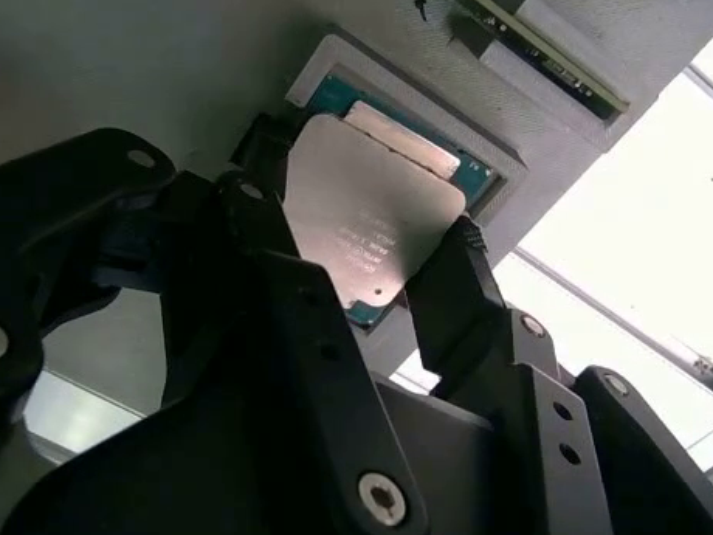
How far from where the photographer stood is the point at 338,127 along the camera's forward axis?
0.439ft

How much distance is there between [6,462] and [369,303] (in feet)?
0.347

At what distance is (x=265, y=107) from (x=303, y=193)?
0.023 meters

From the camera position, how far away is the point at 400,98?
135mm

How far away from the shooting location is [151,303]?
175mm

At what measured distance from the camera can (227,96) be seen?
143mm

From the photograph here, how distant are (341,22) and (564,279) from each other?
9.9cm

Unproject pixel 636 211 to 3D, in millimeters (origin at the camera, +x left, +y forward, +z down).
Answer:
(-77, 172, -15)

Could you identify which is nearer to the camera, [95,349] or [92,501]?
[92,501]

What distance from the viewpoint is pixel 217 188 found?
110 millimetres

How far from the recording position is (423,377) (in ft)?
0.661

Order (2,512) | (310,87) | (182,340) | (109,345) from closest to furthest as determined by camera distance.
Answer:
(2,512) < (182,340) < (310,87) < (109,345)

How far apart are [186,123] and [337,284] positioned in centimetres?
5.5

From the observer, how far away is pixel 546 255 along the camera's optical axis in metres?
0.178

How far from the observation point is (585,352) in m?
0.199

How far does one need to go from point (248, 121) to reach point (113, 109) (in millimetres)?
33

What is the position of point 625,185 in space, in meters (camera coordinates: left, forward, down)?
(-0.072, 0.167, -0.022)

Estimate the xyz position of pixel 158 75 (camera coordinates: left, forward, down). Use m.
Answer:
(0.047, 0.140, -0.045)

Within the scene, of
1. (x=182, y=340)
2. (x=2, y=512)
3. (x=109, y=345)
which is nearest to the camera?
(x=2, y=512)

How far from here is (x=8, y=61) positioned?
5.37 inches

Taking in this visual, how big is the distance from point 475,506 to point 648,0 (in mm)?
115

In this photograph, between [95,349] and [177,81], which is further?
[95,349]

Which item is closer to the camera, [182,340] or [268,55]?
[182,340]
